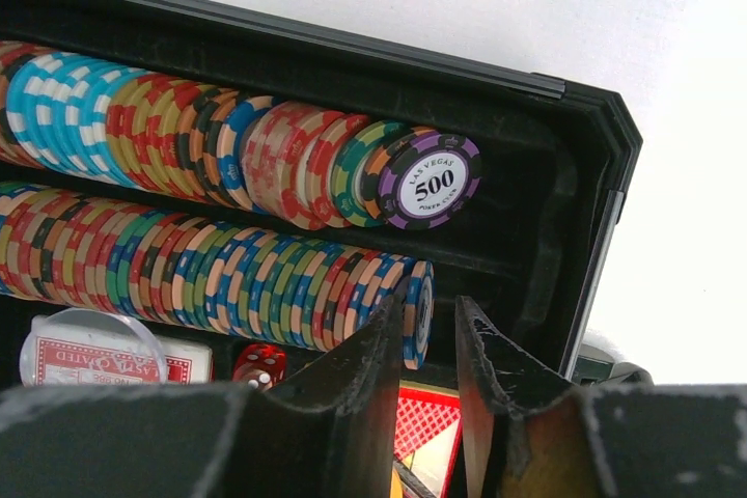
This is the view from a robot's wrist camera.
Q: the depth at the blue poker chip located at (419, 287) (inches)?
A: 5.9 in.
Q: How far must the arm move sideways so the gripper is aligned with the blue poker chip located at (419, 287) (inches)?
A: 0.1 in to the left.
